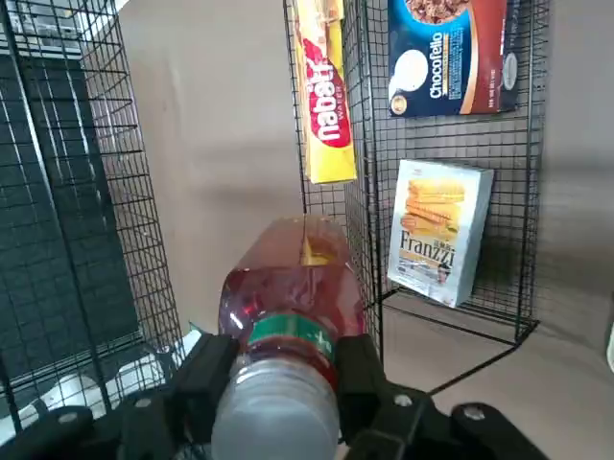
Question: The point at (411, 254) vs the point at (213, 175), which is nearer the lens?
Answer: Going with the point at (411, 254).

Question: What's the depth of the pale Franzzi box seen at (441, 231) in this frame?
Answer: I'd estimate 0.414 m.

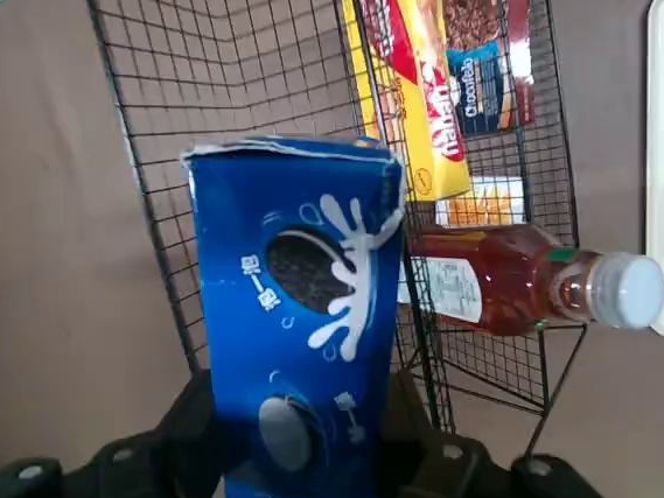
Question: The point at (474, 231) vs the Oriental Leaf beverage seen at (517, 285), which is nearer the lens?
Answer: Going with the Oriental Leaf beverage seen at (517, 285).

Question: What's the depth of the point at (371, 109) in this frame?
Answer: I'd estimate 0.411 m.

